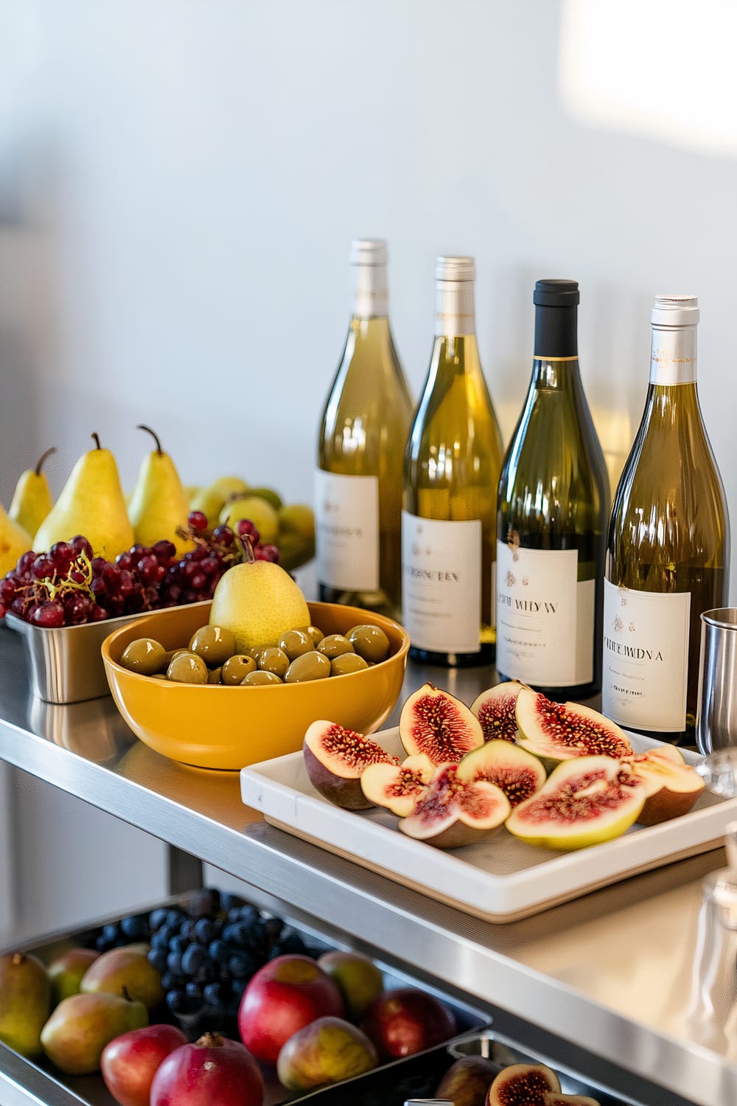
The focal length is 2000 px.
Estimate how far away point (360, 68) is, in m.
1.736
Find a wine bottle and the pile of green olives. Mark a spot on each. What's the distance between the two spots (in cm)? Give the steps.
Wine bottle: at (665, 544), depth: about 137.1 cm
Pile of green olives: at (260, 661), depth: about 133.9 cm
Offset across the image: about 28.7 cm
Depth offset = 137.1 - 133.9 = 3.2 cm
Distance = sqrt(offset across the image^2 + depth offset^2) = sqrt(28.7^2 + 3.2^2) = 28.9 cm
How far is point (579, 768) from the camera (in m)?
1.191
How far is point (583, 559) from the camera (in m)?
1.450
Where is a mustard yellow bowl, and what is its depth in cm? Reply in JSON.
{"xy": [248, 709], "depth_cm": 129.1}
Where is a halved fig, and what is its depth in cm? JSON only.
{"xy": [580, 804], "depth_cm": 116.5}
